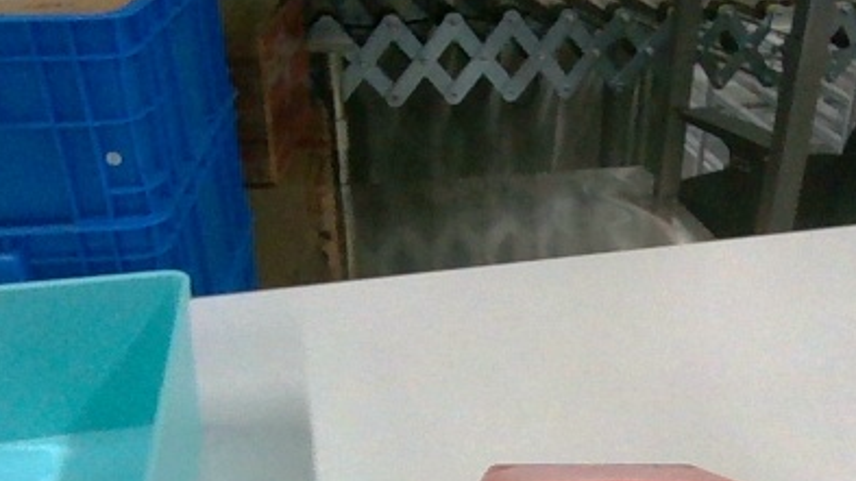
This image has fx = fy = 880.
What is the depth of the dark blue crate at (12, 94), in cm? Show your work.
Real size: about 15.7 cm
Endpoints: (0, 15), (34, 224)
Apparent size = sqrt((34 - 0)^2 + (224 - 15)^2) = 212 px
Depth = focal length * real size / apparent size = 880 * 15.7 / 212 = 65.2 cm
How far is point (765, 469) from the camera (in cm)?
54.0
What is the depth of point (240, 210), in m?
1.03
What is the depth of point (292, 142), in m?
1.23
